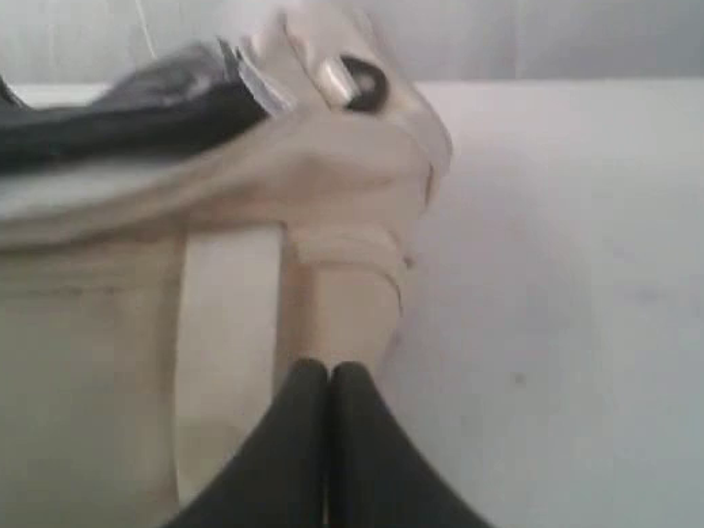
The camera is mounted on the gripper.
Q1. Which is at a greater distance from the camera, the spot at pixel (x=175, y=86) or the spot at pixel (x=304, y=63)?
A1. From the camera's viewpoint, the farther of the spot at pixel (x=175, y=86) and the spot at pixel (x=304, y=63) is the spot at pixel (x=175, y=86).

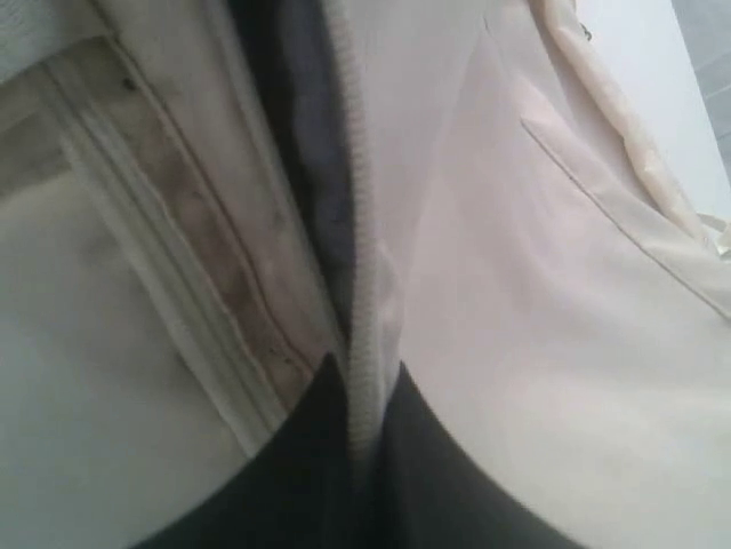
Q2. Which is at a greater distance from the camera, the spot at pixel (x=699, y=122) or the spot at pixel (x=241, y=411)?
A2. From the camera's viewpoint, the farther of the spot at pixel (x=699, y=122) and the spot at pixel (x=241, y=411) is the spot at pixel (x=699, y=122).

